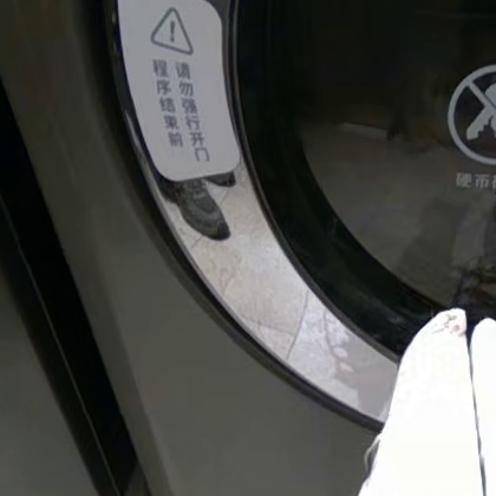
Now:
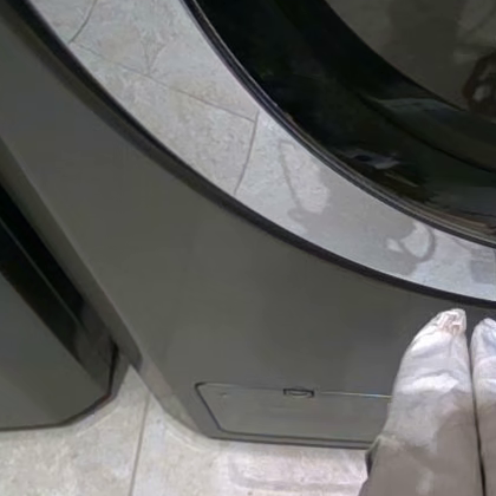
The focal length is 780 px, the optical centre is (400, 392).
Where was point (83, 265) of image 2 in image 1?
[152, 428]
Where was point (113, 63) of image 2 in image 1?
[213, 261]
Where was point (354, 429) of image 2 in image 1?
out of view
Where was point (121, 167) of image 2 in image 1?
[201, 340]
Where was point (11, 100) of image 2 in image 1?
[135, 291]
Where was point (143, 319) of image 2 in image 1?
[191, 479]
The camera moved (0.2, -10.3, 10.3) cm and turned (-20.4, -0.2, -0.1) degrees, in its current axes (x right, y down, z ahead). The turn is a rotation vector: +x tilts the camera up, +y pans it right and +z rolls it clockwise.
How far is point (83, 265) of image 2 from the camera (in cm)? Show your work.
Same point in image 1: (152, 428)
Lens distortion: small
Corrected for the turn = (152, 428) rotated by (20.4, 0.2, 0.1) degrees = (143, 142)
Disparity in y = 142 − 265 = -123 px
Pixels from centre = 142 − 392 = -250 px
Depth = (focal length × move down − pixels from centre × move ahead) / disparity = (780 × (-10.3) − (-250) × 10.3) / (-123) = (-8034 − (-2575)) / (-123) = -5459 / (-123) = 44.4 cm
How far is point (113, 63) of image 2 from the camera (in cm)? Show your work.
Same point in image 1: (213, 261)
Lens distortion: small
Corrected for the turn = (213, 261) rotated by (20.4, 0.2, 0.1) degrees = (191, -57)
Disparity in y = -57 − 63 = -120 px
Pixels from centre = -57 − 392 = -449 px
Depth = (focal length × move down − pixels from centre × move ahead) / disparity = (780 × (-10.3) − (-449) × 10.3) / (-120) = (-8034 − (-4624.7)) / (-120) = -3409.3 / (-120) = 28.4 cm
